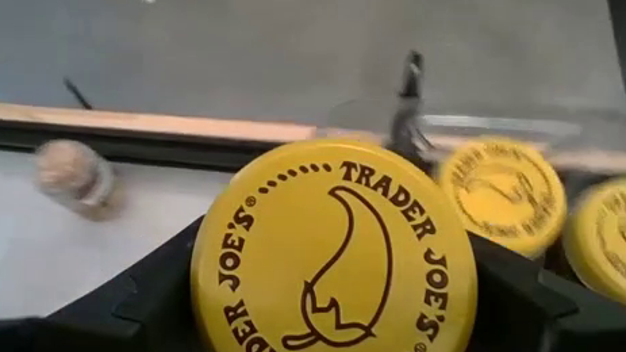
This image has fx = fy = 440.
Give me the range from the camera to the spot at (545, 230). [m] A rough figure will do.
approximately 0.18 meters
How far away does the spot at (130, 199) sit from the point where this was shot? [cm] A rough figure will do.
approximately 32 centimeters
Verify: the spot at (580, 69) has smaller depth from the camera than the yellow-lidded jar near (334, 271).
no
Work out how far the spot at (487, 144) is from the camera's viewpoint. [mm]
approximately 196 millimeters
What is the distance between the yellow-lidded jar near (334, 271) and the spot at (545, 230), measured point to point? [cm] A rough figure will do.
approximately 14 centimeters
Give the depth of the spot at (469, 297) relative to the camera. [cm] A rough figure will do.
approximately 8 centimeters
